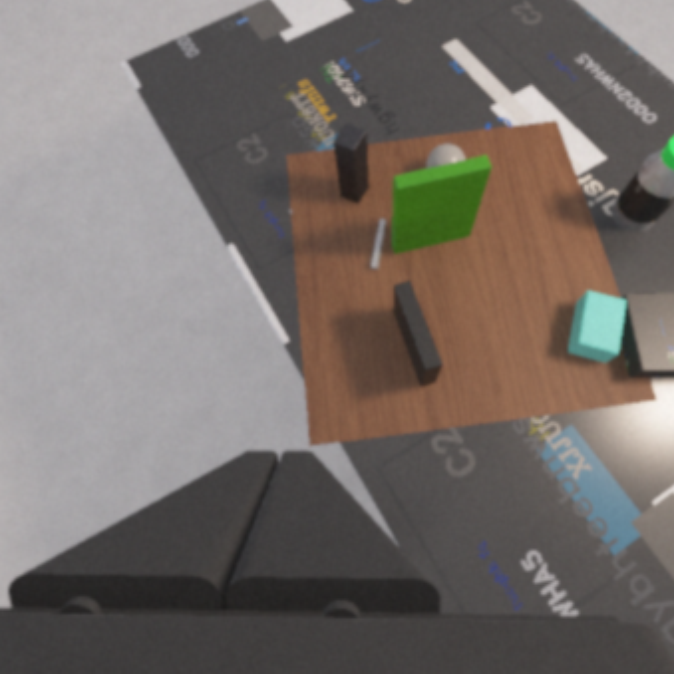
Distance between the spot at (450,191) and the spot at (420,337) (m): 0.126 m
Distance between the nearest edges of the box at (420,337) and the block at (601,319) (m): 0.123 m
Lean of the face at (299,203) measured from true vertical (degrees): 89°
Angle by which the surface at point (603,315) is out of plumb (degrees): 90°
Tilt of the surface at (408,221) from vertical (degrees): 0°
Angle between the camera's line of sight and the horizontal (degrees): 70°
